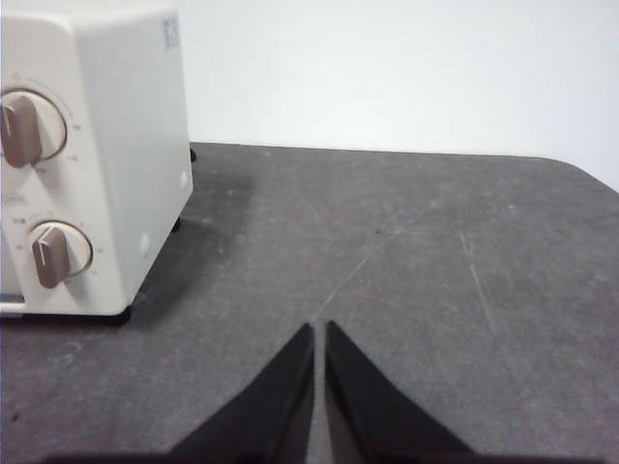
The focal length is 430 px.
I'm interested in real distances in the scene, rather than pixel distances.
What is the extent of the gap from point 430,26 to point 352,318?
1.619 feet

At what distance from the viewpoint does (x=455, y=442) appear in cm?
6.9

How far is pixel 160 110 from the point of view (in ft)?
1.11

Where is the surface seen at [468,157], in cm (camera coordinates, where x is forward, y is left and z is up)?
(73.2, -25.3, 12.3)

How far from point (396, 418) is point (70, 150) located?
23.0 cm

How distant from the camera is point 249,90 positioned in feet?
2.20

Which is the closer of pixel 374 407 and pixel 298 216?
pixel 374 407

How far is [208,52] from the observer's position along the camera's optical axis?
0.64 m

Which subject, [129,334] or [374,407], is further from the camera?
[129,334]

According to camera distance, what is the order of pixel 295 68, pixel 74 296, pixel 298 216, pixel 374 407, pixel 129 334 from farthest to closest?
1. pixel 295 68
2. pixel 298 216
3. pixel 129 334
4. pixel 74 296
5. pixel 374 407

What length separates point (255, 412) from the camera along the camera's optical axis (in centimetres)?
7.6

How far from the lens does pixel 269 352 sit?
30.6 centimetres

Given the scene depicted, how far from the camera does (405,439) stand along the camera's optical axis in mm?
68

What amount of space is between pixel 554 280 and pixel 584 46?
1.460ft

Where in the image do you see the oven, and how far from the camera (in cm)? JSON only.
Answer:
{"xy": [92, 145], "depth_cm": 23.5}

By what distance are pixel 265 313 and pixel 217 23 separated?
469 millimetres

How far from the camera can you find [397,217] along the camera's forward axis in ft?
1.67

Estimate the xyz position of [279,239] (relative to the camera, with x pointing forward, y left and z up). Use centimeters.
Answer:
(44.6, 3.9, -0.9)
